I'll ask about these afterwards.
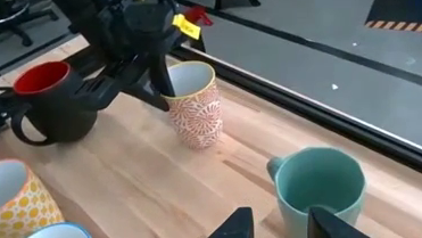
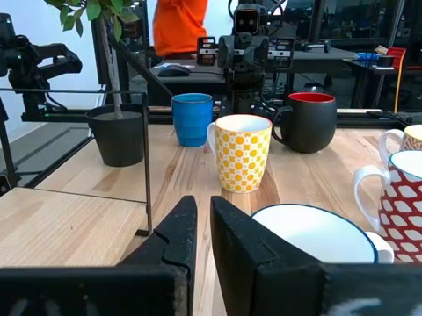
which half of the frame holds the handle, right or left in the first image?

left

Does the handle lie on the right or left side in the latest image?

right

